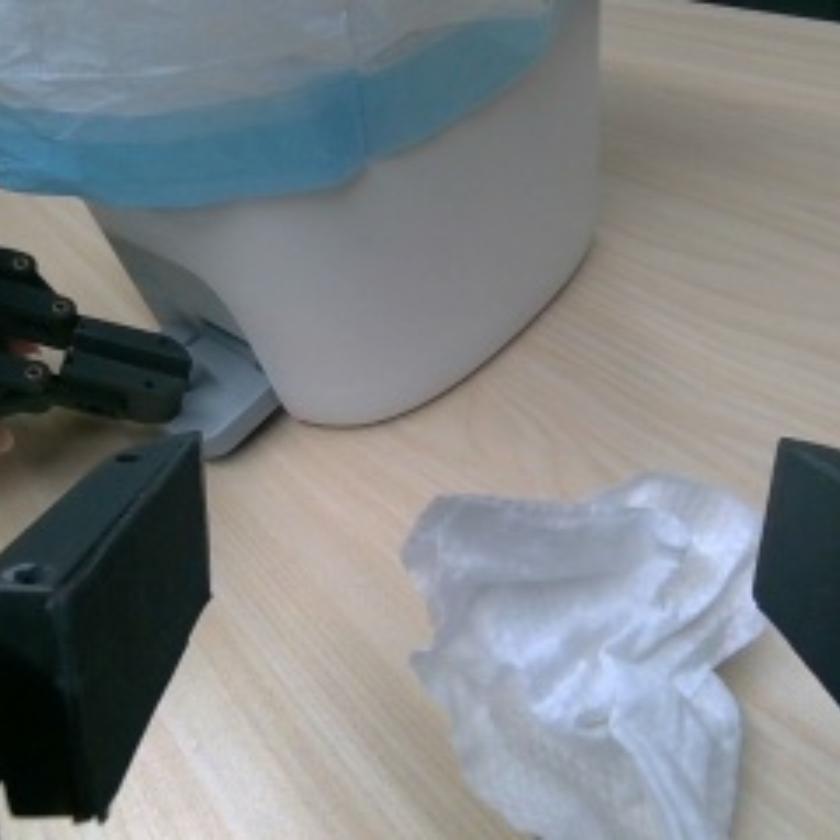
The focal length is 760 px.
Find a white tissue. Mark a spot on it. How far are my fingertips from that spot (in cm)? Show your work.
Where the fingertips would meet: pixel (467, 478), depth ≈ 11.2 cm
White tissue: pixel (586, 596), depth ≈ 17.8 cm
Forward = object depth − fingertip depth = 17.8 − 11.2 = 6.6 cm
Right of the fingertips ≈ 3.3 cm
Down from the fingertips ≈ 3.3 cm
Distance = √(forward² + right² + down²) = √(6.6² + 3.3² + 3.3²) = 8.1 cm
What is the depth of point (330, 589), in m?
0.235
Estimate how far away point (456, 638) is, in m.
0.168
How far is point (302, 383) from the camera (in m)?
0.261
